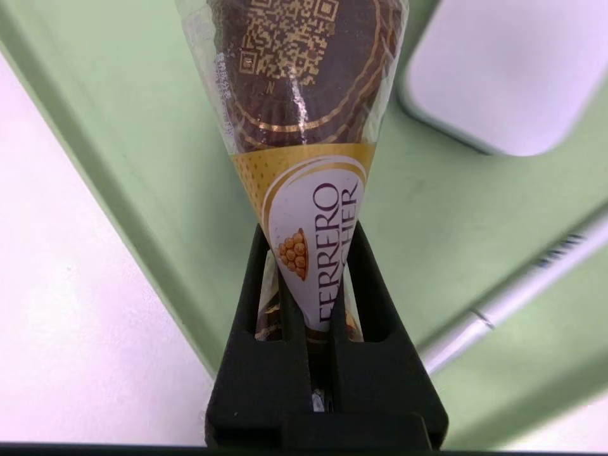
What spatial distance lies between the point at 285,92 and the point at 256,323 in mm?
47

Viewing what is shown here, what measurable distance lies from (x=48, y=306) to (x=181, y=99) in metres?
0.109

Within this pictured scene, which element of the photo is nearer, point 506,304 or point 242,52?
point 242,52

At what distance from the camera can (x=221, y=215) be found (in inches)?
6.80

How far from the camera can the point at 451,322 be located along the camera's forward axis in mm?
180

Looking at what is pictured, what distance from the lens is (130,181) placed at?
17.0 cm

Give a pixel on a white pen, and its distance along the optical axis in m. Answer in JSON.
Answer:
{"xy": [555, 260], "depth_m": 0.174}

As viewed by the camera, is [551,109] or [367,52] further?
[551,109]

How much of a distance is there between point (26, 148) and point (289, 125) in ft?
0.512

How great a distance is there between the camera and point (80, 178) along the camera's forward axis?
171mm

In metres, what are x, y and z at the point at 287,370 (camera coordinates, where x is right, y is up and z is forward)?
(-0.003, -0.026, 0.073)

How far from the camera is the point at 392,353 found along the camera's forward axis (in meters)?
0.077

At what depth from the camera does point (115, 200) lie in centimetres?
17.0

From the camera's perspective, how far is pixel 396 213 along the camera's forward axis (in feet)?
0.577

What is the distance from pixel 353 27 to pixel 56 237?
161mm

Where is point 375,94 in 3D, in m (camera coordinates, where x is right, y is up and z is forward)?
(0.012, 0.023, 0.072)

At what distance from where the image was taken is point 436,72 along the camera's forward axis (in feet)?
0.485

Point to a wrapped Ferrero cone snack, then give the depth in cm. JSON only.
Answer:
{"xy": [301, 127], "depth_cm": 6.9}

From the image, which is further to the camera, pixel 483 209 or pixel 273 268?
pixel 483 209
